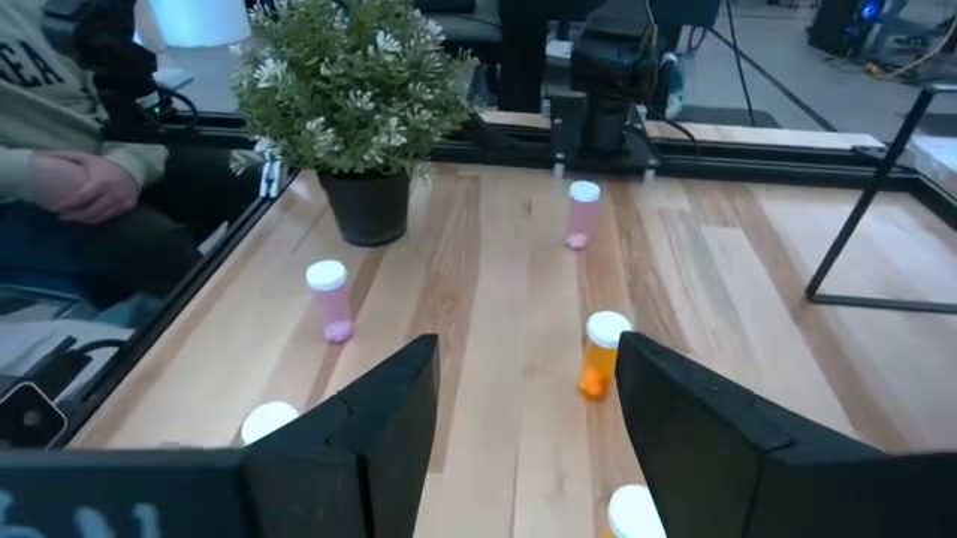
I need to move sideways to line up with the white cap at <326, 274>, and the move is 12.1 centimetres left.
The camera is separated from the bottle at <609, 323> by 30.1 centimetres.
In this image, the bottle at <609, 323> sits on the gripper's right.
The gripper's remaining advance to be level with the white cap at <326, 274> is 21.6 centimetres.
